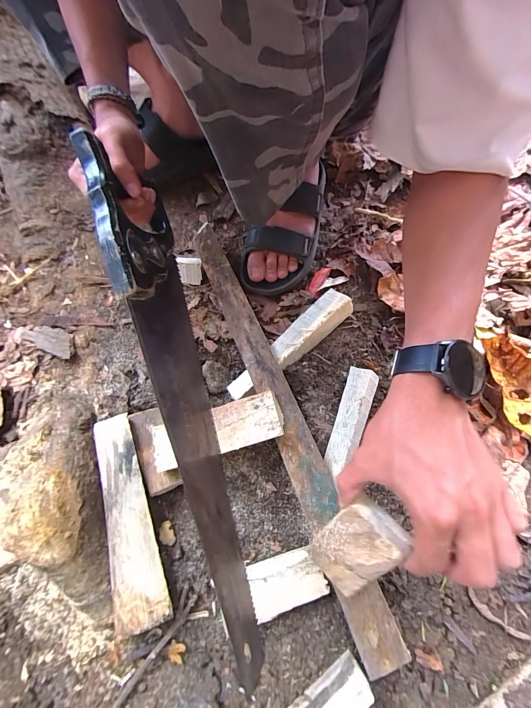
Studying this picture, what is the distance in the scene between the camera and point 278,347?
43.2 centimetres

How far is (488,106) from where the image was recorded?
202mm

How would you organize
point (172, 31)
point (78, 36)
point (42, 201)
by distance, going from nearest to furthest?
point (172, 31) < point (78, 36) < point (42, 201)

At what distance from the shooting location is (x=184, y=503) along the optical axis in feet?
1.24

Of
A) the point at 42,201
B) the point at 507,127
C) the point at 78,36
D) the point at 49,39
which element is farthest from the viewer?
the point at 42,201

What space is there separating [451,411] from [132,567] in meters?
0.34

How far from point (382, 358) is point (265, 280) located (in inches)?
8.24

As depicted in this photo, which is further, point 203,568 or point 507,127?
point 203,568

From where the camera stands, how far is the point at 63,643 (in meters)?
0.32

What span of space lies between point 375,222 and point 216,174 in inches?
11.55

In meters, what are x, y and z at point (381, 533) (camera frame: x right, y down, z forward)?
(0.092, 0.143, 0.244)

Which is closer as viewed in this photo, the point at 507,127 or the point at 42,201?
the point at 507,127

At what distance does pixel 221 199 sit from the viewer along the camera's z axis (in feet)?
1.74

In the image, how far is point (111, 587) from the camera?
32.3 cm

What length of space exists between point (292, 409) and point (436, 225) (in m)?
0.24

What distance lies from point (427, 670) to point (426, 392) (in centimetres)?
32.9

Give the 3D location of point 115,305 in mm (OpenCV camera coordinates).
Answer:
(-227, -72, 462)

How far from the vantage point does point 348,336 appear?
18.00 inches

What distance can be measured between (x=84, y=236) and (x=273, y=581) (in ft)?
1.80

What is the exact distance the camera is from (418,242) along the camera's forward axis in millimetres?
278

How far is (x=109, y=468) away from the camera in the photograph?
1.150 feet

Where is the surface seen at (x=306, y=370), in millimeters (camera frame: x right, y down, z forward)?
(58, 24, 431)

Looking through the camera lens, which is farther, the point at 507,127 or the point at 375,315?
the point at 375,315
